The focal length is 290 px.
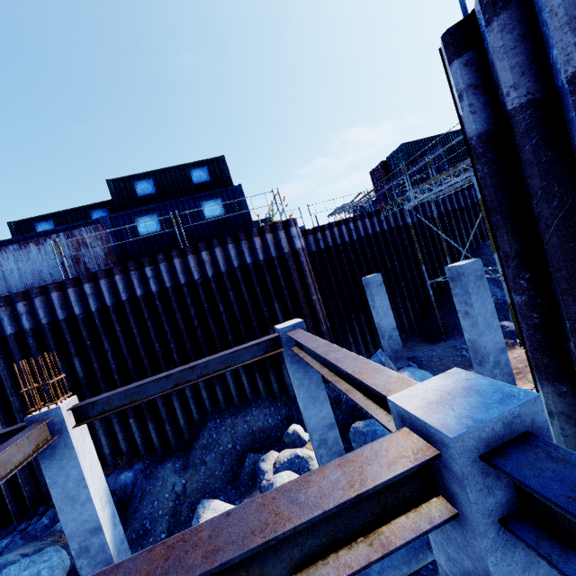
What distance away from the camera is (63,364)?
957 cm

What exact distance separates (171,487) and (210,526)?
8.57 m

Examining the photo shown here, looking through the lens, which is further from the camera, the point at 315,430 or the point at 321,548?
the point at 315,430

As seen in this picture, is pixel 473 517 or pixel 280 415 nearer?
pixel 473 517

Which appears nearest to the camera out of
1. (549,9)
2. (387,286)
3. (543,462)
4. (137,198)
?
(543,462)

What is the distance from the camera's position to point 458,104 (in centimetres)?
353

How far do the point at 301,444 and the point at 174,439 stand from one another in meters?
4.76

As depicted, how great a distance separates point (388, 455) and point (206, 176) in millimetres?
16264

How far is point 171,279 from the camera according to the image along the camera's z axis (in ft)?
34.1

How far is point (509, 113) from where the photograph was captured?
2967mm

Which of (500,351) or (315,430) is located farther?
(500,351)

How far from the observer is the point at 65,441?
17.9 feet

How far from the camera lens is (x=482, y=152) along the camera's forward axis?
3361mm

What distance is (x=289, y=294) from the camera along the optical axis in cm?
1125

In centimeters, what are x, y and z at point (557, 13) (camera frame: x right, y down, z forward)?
(225, -229, 240)

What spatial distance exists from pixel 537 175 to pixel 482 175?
61 cm

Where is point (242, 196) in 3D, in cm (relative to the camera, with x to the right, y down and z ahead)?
(-211, -425, 1339)

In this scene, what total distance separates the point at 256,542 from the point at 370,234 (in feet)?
53.4

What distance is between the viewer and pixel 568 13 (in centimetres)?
235

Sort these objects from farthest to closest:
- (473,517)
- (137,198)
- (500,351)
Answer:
(137,198) → (500,351) → (473,517)

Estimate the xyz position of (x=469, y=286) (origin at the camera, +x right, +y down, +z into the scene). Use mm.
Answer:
(4664, -35, 7406)

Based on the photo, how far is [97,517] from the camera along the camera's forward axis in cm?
552

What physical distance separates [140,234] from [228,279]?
4901 millimetres
